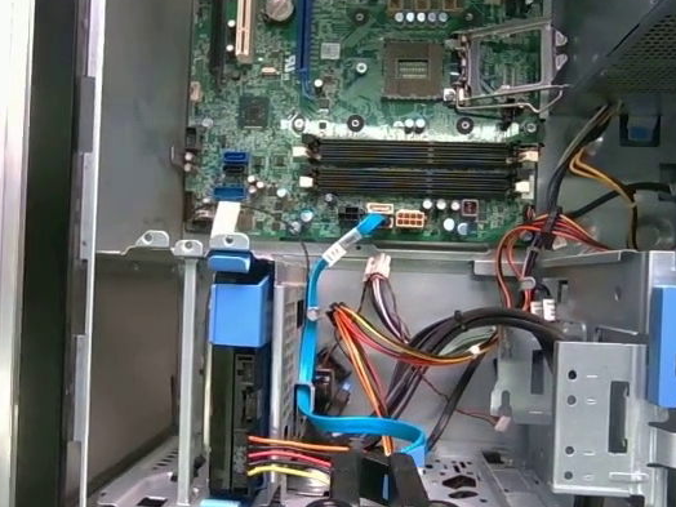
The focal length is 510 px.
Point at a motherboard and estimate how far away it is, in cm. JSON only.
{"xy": [360, 87], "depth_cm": 35.2}
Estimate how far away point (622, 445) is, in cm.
19.9
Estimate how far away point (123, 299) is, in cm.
28.5
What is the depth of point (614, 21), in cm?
25.2
